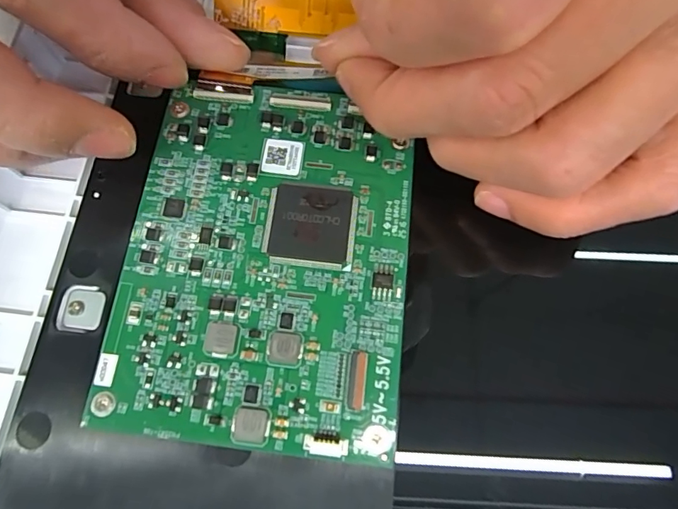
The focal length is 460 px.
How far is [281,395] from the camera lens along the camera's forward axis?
104 millimetres

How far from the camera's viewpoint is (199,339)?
10.7 cm

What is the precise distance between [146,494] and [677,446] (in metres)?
1.95

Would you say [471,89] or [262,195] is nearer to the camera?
[471,89]

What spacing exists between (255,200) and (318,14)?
0.06 m

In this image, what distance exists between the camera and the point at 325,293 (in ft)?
0.37

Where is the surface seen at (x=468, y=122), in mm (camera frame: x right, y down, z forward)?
(26, -27, 94)

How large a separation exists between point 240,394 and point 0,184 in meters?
0.09

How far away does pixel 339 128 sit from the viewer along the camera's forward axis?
0.13 metres

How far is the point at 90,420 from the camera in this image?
0.10m

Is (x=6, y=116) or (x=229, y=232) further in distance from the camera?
(x=229, y=232)

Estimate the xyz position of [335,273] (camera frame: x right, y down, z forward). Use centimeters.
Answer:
(-0.1, 0.5, 11.4)

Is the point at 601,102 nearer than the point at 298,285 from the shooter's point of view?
Yes

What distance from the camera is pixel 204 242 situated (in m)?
0.12

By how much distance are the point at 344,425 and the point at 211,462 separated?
3.1 cm

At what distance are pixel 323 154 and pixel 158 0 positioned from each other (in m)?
0.06

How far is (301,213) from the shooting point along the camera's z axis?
4.61 inches

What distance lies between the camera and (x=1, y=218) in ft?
0.40

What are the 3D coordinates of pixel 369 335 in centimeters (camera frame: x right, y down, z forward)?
(0.7, 1.9, 10.9)

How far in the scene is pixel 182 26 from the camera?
116mm

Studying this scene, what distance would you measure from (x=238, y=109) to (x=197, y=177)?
23mm
